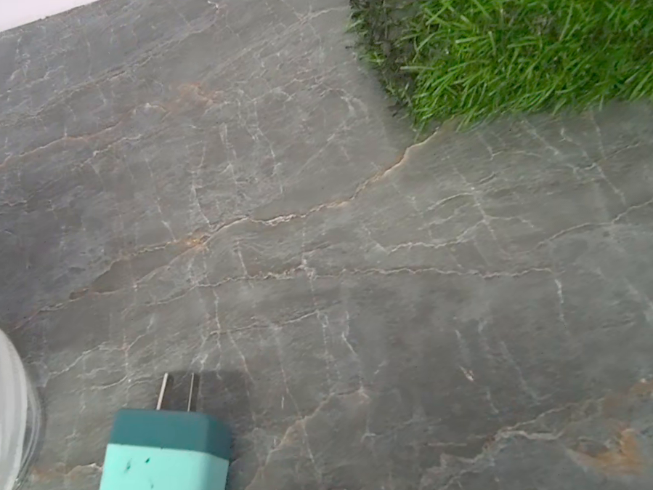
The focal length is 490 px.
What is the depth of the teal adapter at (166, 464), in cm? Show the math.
Real size: about 4.5 cm
Opposite edges: (105, 455), (227, 474)
Size in the image = sqrt((227 - 105)^2 + (474 - 455)^2) = 123 px
Depth = focal length * real size / size in the image = 490 * 4.5 / 123 = 17.9 cm
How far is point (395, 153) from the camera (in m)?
0.23
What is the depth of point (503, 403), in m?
0.17
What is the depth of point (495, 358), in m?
0.18
